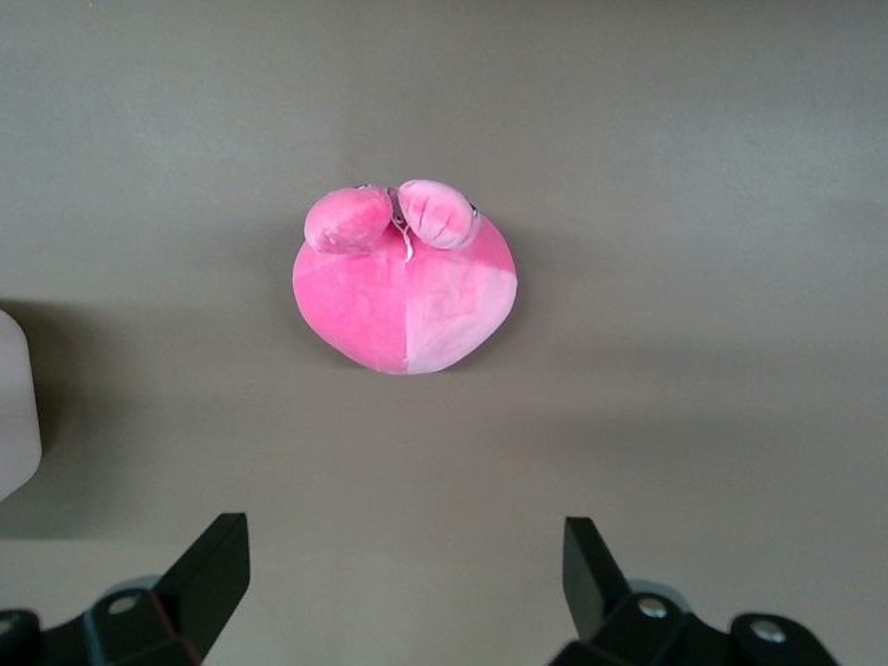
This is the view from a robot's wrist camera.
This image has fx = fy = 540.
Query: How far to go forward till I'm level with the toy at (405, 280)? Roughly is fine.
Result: Approximately 22 cm.
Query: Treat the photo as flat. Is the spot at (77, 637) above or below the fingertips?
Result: Below.
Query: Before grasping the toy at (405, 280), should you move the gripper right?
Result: Nope
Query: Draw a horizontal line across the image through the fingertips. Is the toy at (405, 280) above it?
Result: Yep.
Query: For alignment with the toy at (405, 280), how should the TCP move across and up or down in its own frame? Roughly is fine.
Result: 2 cm to the left; 7 cm up.
